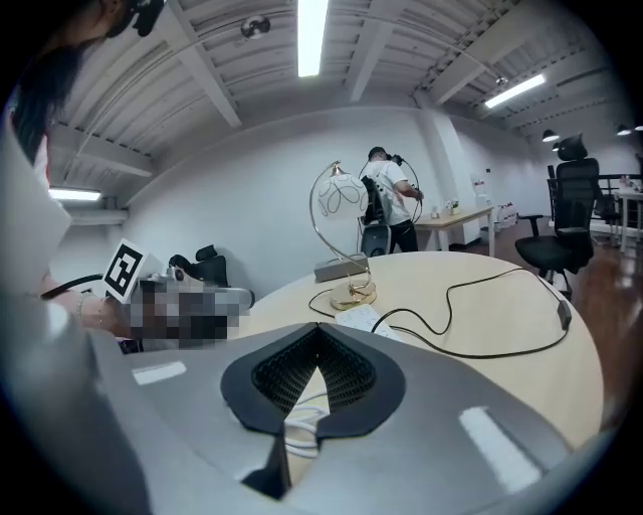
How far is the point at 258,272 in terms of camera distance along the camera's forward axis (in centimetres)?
190.9

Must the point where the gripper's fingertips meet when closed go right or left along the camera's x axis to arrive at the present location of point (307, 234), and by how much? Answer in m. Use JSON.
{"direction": "left", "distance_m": 0.179}

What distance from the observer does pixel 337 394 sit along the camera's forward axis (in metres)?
0.080

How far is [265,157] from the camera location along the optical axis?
1.707 meters

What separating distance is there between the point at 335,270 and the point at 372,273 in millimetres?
155

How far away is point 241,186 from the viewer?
1726mm

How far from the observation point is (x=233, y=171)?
5.515ft

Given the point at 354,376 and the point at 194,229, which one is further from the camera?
the point at 194,229

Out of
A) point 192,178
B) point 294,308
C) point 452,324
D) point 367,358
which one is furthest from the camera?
point 192,178

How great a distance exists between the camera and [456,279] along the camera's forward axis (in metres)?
0.351

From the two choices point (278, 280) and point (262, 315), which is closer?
point (262, 315)

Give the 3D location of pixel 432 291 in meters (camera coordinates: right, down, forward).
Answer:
(0.294, 0.100, 0.349)

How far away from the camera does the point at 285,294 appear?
63.5 centimetres

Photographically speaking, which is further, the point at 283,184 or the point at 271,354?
the point at 283,184

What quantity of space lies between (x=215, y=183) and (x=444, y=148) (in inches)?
134.68

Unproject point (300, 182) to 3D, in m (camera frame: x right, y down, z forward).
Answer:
(-0.274, -0.902, 1.809)

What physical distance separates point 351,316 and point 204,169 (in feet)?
8.169

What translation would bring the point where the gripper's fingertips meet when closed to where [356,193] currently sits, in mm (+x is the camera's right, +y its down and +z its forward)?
(82, -188, 217)

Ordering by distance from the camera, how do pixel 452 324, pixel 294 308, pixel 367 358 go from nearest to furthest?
pixel 367 358 → pixel 452 324 → pixel 294 308

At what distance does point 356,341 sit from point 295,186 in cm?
198.2

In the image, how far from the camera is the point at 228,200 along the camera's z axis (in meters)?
1.730

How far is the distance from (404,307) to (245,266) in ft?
6.449

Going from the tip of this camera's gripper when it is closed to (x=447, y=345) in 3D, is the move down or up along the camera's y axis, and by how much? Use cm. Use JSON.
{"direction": "down", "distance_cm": 10.1}

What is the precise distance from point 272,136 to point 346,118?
1.065 m

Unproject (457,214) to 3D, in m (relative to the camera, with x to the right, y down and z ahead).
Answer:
(1.443, -0.416, 1.279)

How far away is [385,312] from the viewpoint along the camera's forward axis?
0.339 m

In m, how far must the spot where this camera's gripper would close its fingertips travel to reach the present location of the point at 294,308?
0.418
